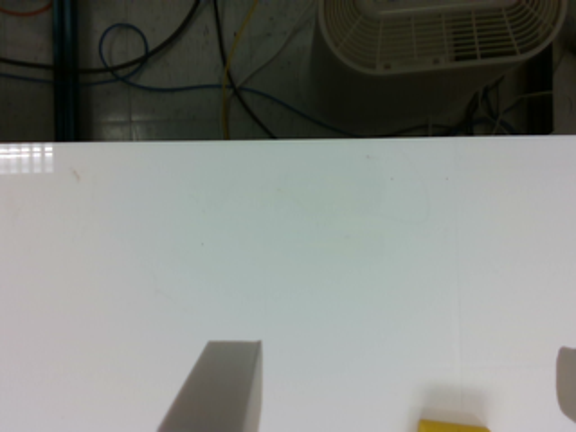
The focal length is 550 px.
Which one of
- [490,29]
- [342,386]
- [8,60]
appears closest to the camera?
[342,386]

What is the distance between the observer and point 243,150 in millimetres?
397

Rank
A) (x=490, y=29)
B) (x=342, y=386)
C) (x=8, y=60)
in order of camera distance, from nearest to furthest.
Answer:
(x=342, y=386)
(x=490, y=29)
(x=8, y=60)

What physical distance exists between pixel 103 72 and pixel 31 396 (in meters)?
1.041

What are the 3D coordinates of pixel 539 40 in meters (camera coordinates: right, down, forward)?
(0.373, -0.262, 0.833)

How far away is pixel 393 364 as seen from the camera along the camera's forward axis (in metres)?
0.395

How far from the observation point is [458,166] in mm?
396

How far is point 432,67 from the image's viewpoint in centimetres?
85.4

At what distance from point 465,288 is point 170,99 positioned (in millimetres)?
1040

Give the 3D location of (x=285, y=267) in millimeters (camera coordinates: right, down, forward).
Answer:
(-3, 37, 396)

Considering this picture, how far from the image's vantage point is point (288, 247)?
396 millimetres

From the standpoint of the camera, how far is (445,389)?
0.395m

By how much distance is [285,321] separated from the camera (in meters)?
0.395

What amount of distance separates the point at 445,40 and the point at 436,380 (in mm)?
615

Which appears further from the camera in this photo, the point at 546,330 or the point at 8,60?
the point at 8,60

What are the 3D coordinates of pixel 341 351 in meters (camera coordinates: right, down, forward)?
(0.037, 0.098, 0.395)

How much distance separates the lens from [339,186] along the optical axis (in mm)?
396

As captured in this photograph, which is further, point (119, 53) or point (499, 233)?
point (119, 53)

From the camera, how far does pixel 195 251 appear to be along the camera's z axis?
1.300 feet

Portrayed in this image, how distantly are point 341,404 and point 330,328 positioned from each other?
0.054m

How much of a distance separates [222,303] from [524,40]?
685 mm

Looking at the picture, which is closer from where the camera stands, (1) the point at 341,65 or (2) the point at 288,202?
(2) the point at 288,202

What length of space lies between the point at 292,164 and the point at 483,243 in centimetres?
14.7
